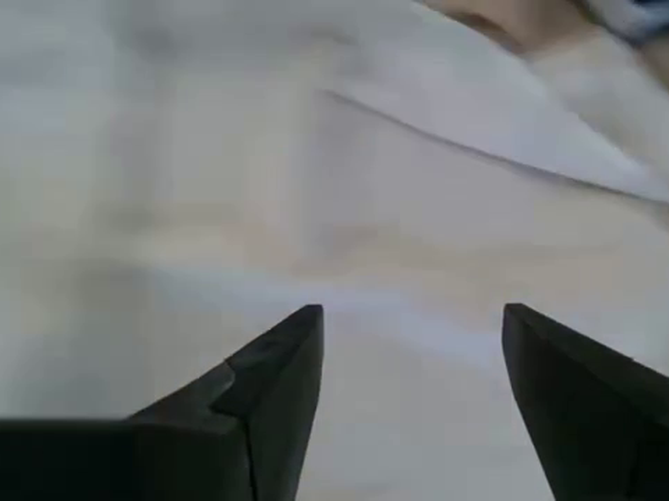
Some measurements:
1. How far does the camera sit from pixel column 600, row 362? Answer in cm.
7.0cm.
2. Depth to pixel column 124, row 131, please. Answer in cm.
26.7cm.
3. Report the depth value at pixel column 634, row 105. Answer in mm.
291mm.
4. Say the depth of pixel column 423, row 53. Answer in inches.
11.9in.
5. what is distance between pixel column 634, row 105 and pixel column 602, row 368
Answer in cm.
30.1cm.
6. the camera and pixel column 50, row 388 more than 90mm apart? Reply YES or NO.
YES.
